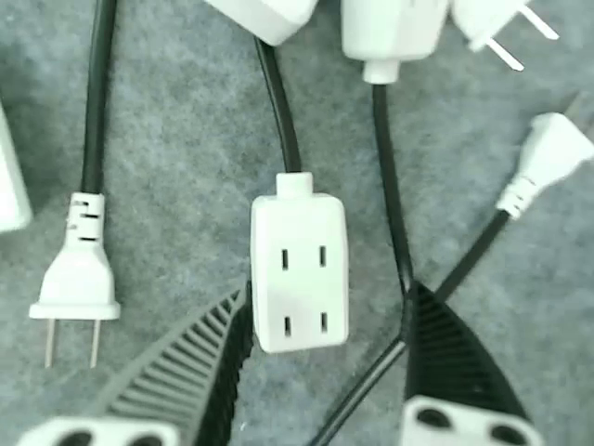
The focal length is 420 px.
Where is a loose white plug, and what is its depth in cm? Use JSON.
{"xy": [79, 283], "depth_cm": 12.7}
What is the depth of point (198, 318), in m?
0.11
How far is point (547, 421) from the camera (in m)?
0.19
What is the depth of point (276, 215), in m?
0.13
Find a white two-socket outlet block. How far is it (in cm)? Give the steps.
Position in the image: (299, 274)
Opposite edges: (296, 172), (302, 349)
Span in pixels = √((302 - 296)² + (349 - 172)²) = 177 px
Physical span ≈ 5.7 cm
Distance from the camera = focal length × physical span / span in pixels = 420 × 5.7 / 177 = 13.5 cm
